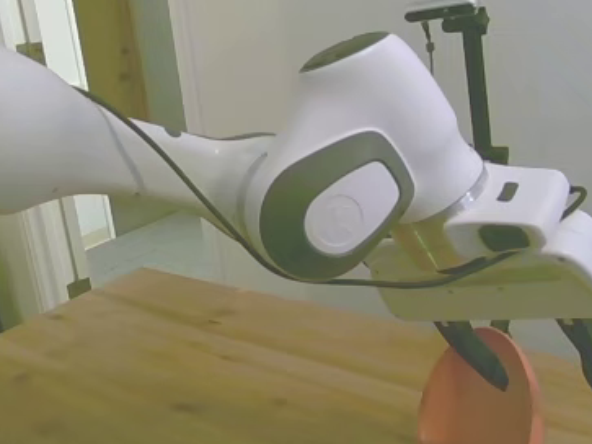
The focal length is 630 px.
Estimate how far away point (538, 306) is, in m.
0.472
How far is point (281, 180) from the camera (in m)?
0.408
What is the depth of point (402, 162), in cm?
42.2
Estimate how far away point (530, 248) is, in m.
0.432
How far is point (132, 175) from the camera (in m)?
0.485
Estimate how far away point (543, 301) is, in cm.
46.6
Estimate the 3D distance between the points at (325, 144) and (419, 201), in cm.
8.6
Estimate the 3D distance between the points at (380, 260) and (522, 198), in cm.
14.2
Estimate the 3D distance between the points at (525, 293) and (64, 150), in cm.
34.6
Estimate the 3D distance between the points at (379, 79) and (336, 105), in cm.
3.2
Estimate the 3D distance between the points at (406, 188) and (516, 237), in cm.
8.2
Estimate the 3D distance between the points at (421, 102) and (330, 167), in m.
0.083
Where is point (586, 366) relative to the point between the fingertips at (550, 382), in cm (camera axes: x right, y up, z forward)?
0.2, 2.8, -5.1
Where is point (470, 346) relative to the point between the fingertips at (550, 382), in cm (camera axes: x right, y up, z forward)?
-6.3, 2.7, 1.4
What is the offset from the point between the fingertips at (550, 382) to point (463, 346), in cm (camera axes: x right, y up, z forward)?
-6.7, 2.6, 1.9
